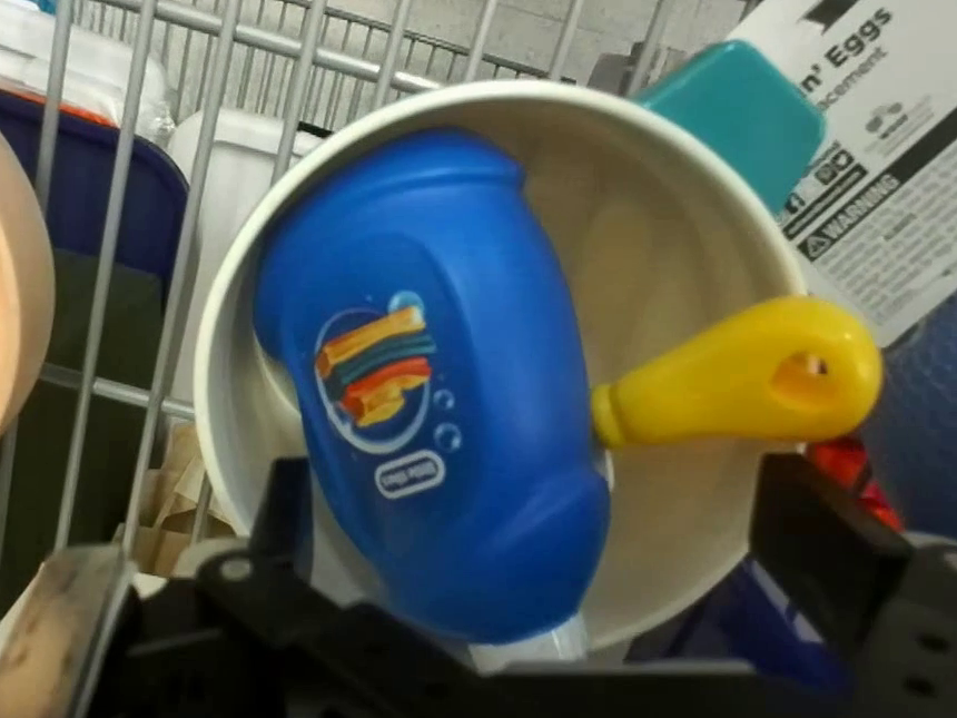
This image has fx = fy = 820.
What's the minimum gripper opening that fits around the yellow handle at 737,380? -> Around 2.4 cm.
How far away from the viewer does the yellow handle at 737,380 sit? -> Around 15.3 cm.
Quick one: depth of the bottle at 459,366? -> Around 15.7 cm.
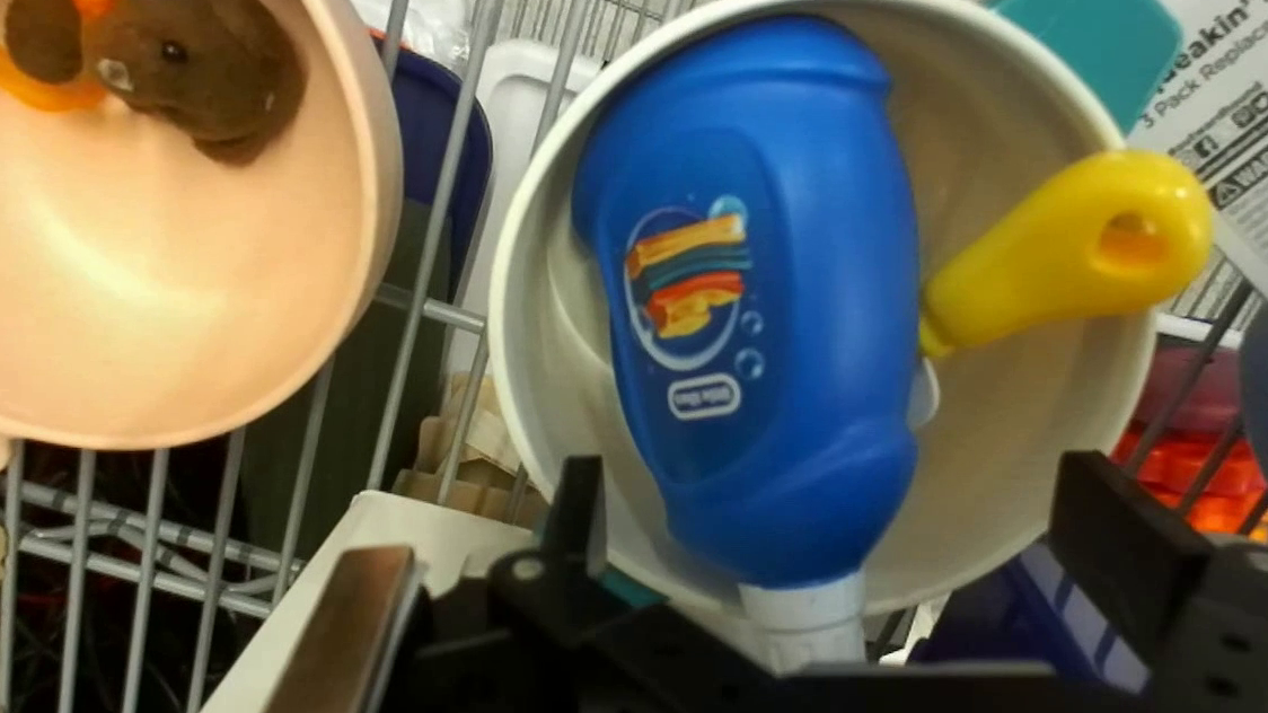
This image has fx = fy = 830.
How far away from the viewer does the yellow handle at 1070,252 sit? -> Around 13.9 cm.
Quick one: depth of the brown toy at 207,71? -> Around 16.7 cm.
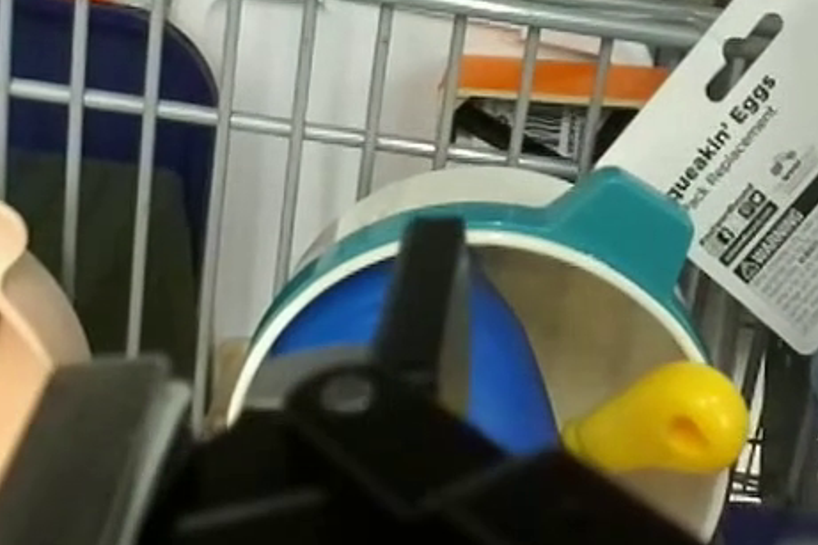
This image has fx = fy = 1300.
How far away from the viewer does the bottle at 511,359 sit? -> Around 32.2 cm.
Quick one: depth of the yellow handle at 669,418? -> Around 30.7 cm.
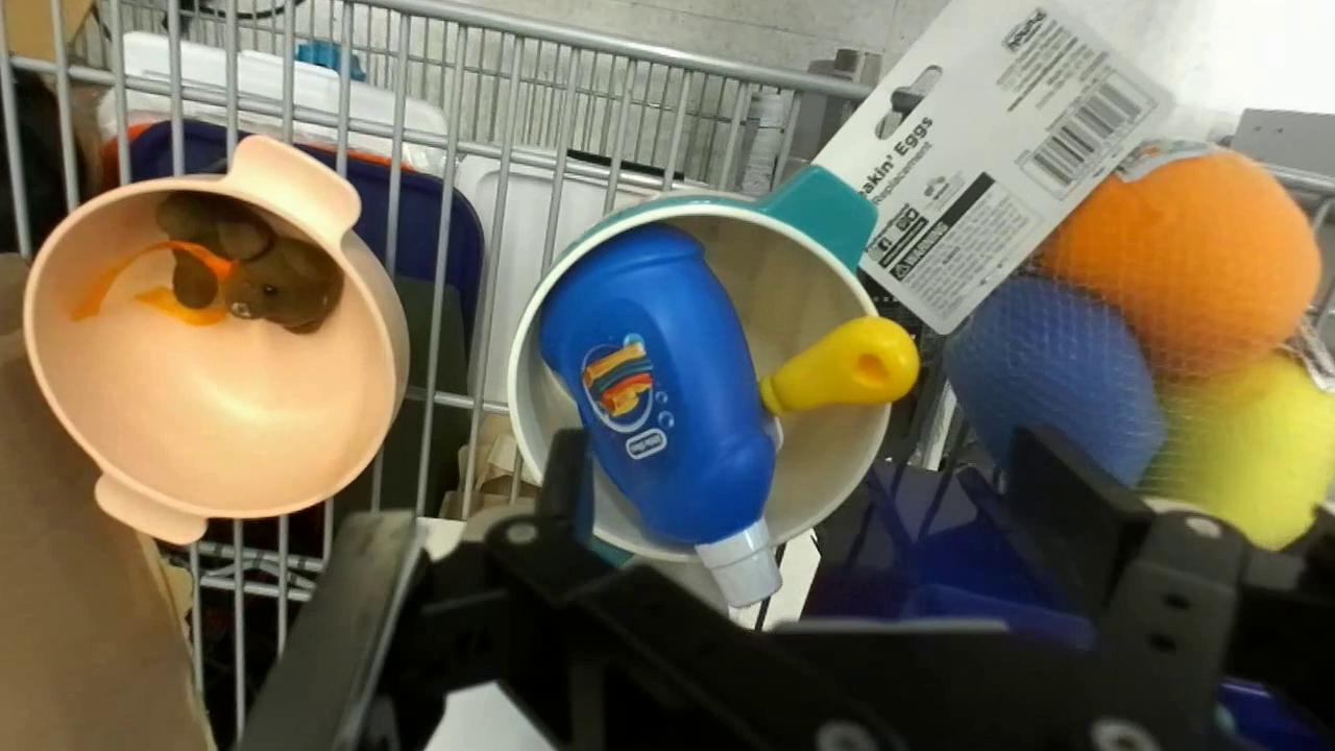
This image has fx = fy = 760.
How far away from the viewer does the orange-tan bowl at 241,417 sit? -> Around 30.6 cm.
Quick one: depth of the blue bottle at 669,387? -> Around 23.9 cm.
